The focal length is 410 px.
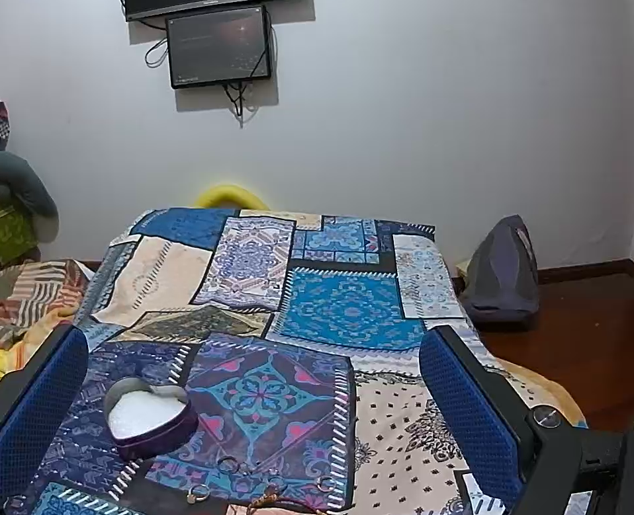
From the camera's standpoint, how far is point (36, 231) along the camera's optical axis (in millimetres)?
1697

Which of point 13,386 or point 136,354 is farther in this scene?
point 136,354

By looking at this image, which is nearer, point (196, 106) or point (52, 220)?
point (196, 106)

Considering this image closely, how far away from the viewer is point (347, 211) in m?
1.679

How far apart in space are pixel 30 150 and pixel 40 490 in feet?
5.971

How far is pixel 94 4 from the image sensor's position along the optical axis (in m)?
1.303

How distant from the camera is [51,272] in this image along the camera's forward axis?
3.556 feet

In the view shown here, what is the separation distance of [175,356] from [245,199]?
1.213m

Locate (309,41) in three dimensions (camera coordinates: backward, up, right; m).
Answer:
(-1.410, 0.818, -0.007)

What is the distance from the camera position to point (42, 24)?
1314 mm

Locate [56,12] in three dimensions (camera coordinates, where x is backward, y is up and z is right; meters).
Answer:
(-1.300, 1.085, -1.126)

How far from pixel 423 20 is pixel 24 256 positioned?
207.3 centimetres

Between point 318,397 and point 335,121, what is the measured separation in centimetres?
128.8

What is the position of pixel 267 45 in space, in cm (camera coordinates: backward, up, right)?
(-134.7, 77.2, -16.1)

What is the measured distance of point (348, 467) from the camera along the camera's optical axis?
375mm

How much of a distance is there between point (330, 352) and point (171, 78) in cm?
128.0

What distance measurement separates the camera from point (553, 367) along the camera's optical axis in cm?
126.8

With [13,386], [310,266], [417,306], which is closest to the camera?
[13,386]

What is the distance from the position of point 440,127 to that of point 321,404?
54.60 inches

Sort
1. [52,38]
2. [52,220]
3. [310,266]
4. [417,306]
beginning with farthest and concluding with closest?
[52,220] > [52,38] > [310,266] > [417,306]

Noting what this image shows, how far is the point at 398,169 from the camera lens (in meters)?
1.607

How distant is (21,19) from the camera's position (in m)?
1.291

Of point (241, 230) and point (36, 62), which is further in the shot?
point (36, 62)
